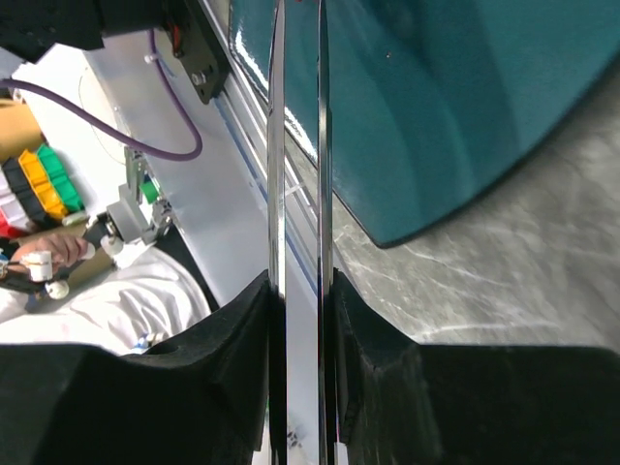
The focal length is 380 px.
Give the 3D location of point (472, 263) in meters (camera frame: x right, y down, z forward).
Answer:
(0.080, 0.017, 0.195)

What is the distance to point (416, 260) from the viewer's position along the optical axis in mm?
229

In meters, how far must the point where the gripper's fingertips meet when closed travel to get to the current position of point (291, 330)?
0.351

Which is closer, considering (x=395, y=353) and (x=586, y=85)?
(x=395, y=353)

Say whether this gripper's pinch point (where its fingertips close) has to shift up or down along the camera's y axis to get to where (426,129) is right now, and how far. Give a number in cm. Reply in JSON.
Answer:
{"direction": "up", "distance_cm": 6.1}

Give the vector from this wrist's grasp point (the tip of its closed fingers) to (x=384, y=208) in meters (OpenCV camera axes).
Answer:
(0.040, -0.030, 0.048)

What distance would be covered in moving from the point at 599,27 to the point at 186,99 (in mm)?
397

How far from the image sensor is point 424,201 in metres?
0.175

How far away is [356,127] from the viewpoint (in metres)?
0.195

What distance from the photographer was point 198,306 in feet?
3.340

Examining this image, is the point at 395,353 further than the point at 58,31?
No

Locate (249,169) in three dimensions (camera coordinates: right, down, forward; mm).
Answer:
(-64, -58, 358)

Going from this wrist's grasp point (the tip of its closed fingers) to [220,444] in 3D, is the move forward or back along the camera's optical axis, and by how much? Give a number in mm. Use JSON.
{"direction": "back", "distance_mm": 79}

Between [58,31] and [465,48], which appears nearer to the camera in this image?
[465,48]

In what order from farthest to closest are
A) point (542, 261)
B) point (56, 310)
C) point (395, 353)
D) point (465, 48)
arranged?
point (56, 310), point (542, 261), point (465, 48), point (395, 353)

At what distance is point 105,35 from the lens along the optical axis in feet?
0.991

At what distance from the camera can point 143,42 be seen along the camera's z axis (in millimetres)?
452

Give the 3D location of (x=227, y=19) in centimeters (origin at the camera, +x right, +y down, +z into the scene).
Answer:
(-6.7, -15.7, 28.1)

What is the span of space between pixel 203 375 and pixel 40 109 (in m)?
2.483

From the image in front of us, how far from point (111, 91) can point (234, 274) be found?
452 mm

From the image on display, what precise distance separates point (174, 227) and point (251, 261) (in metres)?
0.581

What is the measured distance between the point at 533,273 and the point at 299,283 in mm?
249

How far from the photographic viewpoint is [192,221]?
2.150 ft

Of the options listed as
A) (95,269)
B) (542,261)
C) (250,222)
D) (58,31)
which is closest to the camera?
(542,261)

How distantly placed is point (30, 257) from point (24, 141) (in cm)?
148.4

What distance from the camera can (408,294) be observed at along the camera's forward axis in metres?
0.252

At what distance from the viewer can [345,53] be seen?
7.09 inches
